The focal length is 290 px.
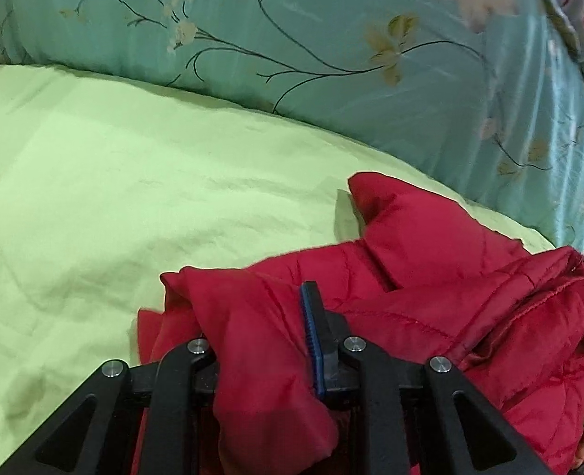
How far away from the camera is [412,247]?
0.198m

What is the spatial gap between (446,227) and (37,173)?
1.082 ft

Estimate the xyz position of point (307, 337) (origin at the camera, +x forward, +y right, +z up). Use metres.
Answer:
(0.092, 0.005, -0.033)

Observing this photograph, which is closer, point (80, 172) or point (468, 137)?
point (80, 172)

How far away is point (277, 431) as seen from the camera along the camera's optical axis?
6.5 cm

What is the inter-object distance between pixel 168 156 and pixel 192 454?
0.210 meters

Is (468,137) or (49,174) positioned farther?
(468,137)

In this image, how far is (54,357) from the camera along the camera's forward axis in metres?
0.121

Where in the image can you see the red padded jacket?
(448, 312)

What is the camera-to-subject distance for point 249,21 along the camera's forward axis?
18.5cm

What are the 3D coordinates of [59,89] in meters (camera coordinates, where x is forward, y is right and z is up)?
(0.188, -0.232, 0.145)

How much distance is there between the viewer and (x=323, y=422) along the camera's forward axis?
0.224ft

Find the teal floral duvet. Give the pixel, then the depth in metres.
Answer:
[286,5], 0.173 metres

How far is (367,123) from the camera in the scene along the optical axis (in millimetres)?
264

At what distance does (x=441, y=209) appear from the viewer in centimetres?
21.5

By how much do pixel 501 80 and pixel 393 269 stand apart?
0.234 metres

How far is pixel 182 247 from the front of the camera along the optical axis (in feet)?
0.595

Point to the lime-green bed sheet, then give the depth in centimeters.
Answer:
[100, 214], 16.8 centimeters

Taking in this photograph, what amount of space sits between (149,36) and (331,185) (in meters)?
0.220

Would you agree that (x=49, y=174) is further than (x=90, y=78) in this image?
No
